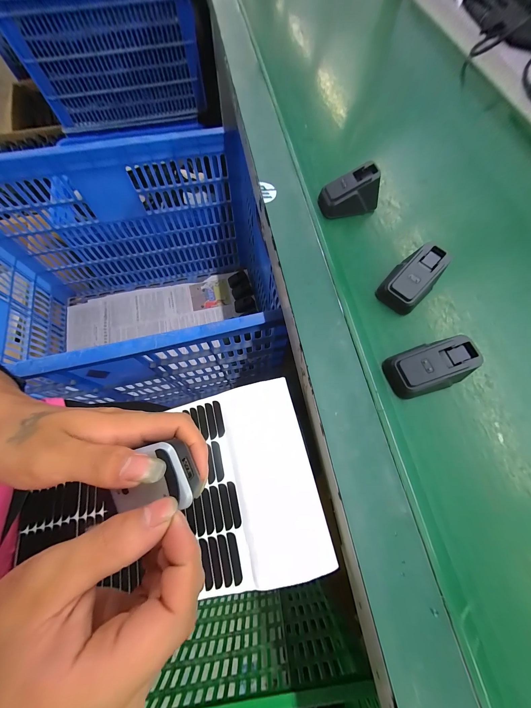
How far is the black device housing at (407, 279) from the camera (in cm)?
25.3
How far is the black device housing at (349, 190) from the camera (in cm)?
29.2
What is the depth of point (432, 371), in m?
0.200
